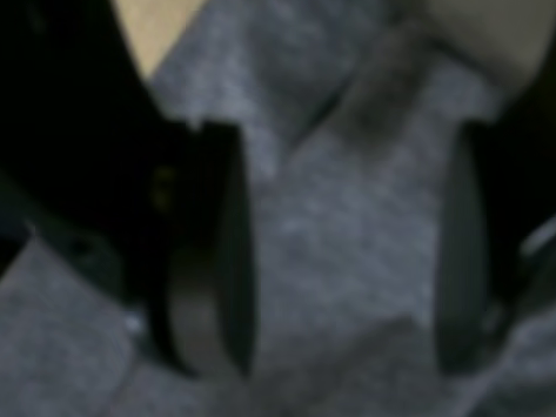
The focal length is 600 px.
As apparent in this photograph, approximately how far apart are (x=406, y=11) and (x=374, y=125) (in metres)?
0.04

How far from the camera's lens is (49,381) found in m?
0.21

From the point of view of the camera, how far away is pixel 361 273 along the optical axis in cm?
16.2

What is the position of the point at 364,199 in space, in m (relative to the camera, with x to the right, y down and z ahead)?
(0.023, -0.003, 0.160)

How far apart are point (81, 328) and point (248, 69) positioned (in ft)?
0.33

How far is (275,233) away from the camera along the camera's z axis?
166 millimetres

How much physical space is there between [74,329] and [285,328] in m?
0.08

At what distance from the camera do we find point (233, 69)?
0.578 feet

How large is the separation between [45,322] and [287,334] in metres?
0.09

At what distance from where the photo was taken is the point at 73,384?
0.20m

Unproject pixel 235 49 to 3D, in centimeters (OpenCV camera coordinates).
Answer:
(-1.2, -4.3, 17.6)

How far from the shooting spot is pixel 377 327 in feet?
0.53

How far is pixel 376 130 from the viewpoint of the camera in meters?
0.16

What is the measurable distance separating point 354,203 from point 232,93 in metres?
0.05

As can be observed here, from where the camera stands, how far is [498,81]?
168 millimetres

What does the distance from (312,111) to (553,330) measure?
0.289 feet

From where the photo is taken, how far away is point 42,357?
20.9 centimetres

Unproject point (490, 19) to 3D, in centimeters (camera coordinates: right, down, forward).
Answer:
(5.9, -5.2, 17.3)
